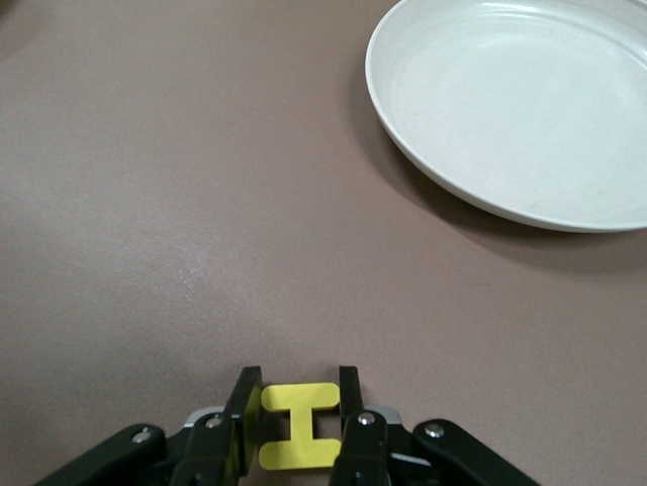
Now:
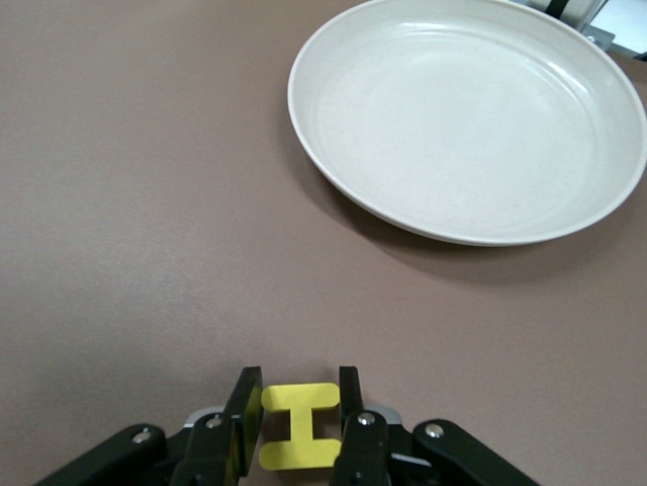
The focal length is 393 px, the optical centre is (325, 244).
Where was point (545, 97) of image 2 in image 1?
[628, 82]
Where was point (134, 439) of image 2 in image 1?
on the gripper
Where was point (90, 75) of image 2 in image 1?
[153, 52]
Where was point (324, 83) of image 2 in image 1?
[395, 63]
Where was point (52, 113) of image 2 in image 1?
[117, 90]
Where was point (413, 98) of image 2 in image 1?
[487, 81]
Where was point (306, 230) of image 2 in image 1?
[384, 212]
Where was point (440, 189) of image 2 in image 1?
[521, 174]
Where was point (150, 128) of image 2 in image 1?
[216, 105]
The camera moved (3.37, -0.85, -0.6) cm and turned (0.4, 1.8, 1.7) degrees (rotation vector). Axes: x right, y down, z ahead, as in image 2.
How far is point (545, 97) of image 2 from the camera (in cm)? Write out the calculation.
Match in image 1: (628, 82)
Lens distortion: small
Without the rotation = (628, 82) rotated by (-0.4, -1.8, -1.7) degrees = (603, 80)
Disparity in x = 603 - 545 = 58 px
Pixels from centre = 603 - 325 = 278 px
Depth = (focal length · move right - pixels from centre · move ahead) / disparity = (393 · 3.37 - 278 · (-0.6)) / 58 = (1324.41 - (-166.8)) / 58 = 1491.21 / 58 = 25.7 cm
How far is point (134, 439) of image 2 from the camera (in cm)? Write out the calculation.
Match in image 1: it moves with the camera, so can't triangulate
Estimated depth ≈ 10.5 cm
